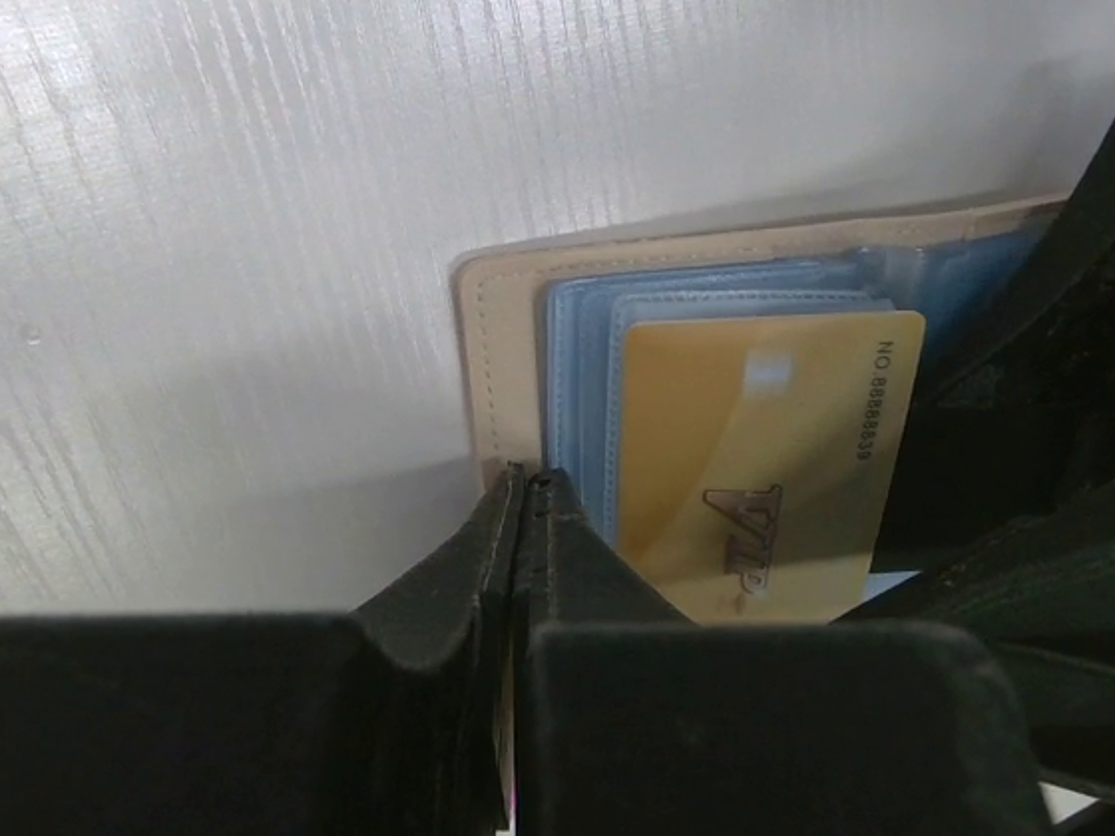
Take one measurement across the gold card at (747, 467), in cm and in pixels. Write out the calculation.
Real size ≈ 5.3 cm
Endpoints: (622, 467), (892, 467)
Size in the image = 892 - 622 = 270 px
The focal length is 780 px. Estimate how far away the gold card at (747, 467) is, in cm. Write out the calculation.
Depth = focal length × real size / size in the image = 780 × 5.3 / 270 = 15.3 cm
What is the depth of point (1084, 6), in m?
0.164
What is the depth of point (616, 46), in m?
0.133
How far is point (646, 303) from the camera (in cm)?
14.0
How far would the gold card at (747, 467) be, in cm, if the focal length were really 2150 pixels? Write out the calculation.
Depth = focal length × real size / size in the image = 2150 × 5.3 / 270 = 42.2 cm
